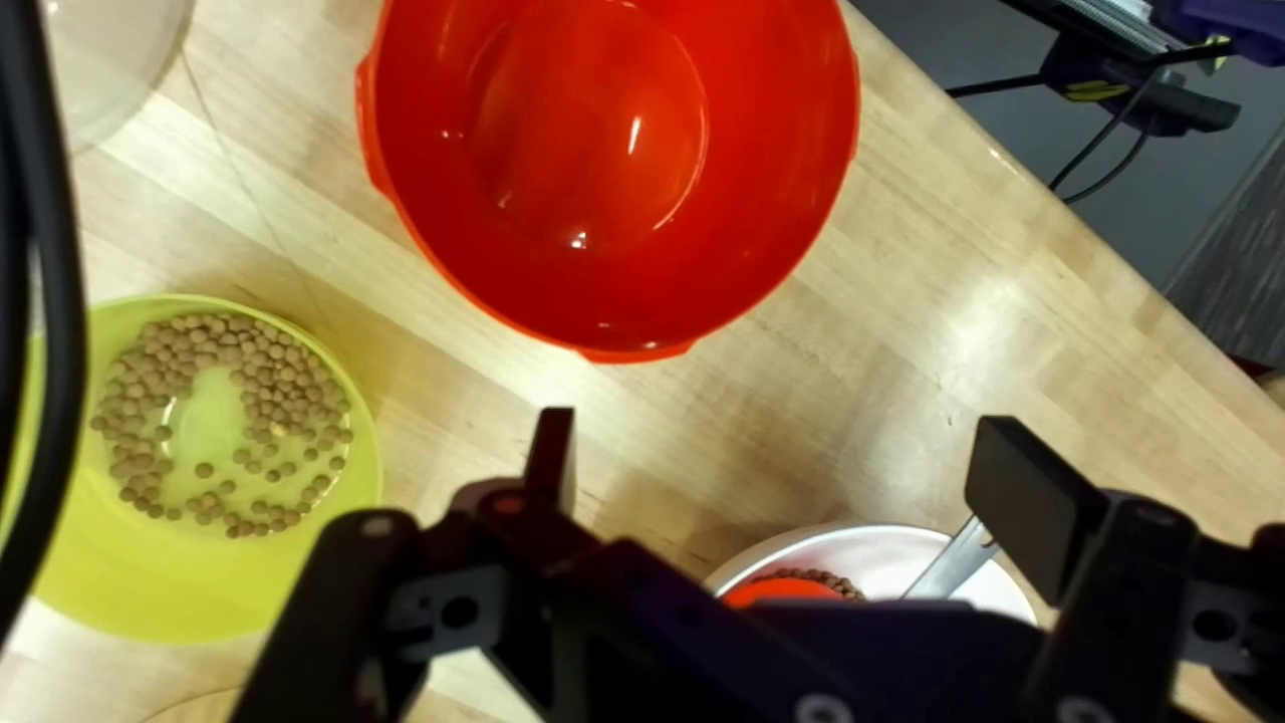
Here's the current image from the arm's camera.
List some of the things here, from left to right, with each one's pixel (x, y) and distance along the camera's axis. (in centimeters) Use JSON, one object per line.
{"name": "yellow-green bowl", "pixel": [111, 567], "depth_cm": 25.5}
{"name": "red plastic bowl", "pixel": [607, 181], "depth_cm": 28.3}
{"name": "white bowl", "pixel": [882, 561], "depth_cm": 31.2}
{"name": "metal spoon", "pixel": [972, 546], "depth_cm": 27.1}

